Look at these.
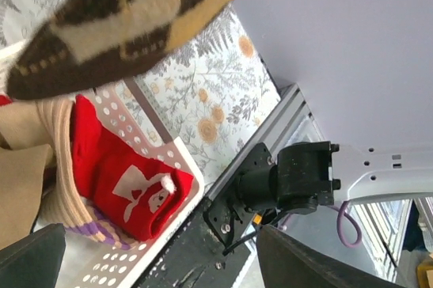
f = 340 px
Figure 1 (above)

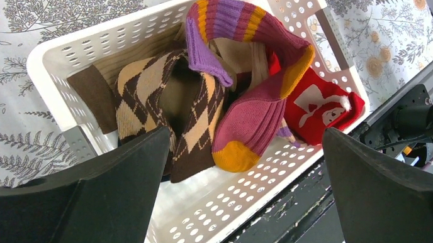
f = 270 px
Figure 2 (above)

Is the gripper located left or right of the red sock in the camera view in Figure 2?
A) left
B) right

A) left

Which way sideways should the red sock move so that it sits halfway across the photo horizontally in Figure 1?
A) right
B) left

A) right

